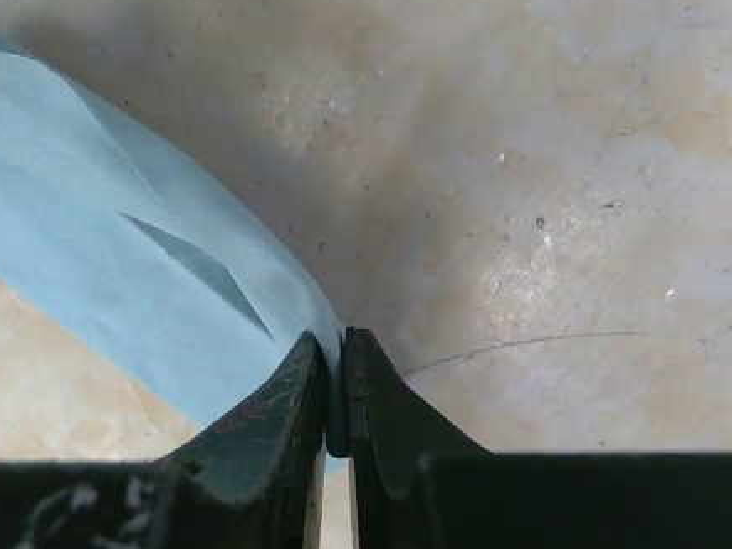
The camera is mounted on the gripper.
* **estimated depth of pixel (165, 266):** 170 mm
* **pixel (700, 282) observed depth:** 162 mm
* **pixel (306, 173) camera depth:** 163 mm
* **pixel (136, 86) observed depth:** 161 mm
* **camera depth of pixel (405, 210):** 163 mm
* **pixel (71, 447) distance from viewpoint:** 188 mm
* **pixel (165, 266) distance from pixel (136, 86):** 46 mm
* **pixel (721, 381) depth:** 168 mm
